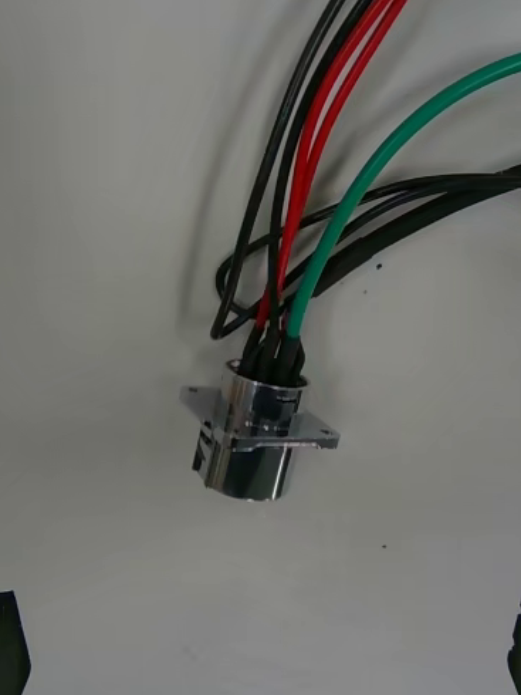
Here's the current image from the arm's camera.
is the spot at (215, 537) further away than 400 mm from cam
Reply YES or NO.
NO
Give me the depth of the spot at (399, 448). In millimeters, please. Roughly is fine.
Depth: 159 mm.
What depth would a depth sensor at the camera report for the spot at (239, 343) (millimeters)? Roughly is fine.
That's 145 mm.
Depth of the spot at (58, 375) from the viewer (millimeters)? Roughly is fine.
148 mm, roughly.
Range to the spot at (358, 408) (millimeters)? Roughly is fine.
It's roughly 151 mm from the lens.
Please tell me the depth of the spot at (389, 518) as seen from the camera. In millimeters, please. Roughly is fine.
174 mm.
